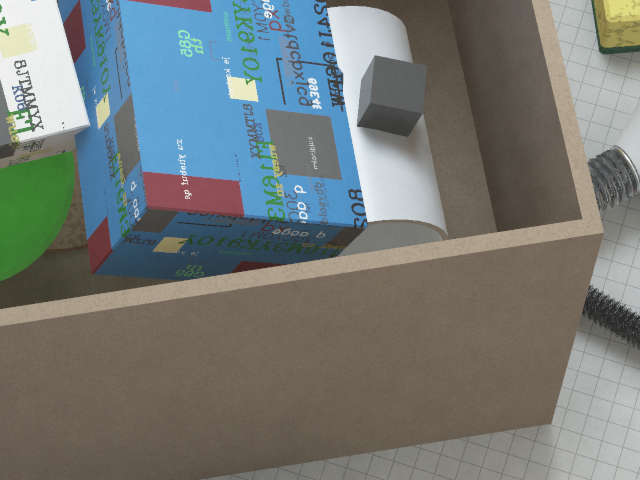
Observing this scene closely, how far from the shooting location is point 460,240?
0.727 metres

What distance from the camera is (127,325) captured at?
0.735 m

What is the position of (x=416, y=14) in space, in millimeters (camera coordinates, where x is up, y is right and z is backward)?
(113, 49, -1012)

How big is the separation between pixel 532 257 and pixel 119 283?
28.0cm

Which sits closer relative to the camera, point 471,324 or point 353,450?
point 471,324

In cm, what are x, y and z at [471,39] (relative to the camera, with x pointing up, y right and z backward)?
(9.5, 7.2, -95.0)

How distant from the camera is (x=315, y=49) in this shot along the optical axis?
2.631ft

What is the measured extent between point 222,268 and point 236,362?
0.124 feet

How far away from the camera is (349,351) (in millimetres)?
798

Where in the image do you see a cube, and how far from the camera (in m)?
[391,95], 0.888 m

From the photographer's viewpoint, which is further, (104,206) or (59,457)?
(59,457)

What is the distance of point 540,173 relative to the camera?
808 mm

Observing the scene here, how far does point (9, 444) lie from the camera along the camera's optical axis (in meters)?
0.835

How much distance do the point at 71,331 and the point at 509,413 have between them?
25.0 cm

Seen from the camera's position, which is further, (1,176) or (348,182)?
(1,176)

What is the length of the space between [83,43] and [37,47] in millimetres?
22

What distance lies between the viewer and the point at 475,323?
0.792 metres

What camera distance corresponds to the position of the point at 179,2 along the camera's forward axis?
2.560 ft
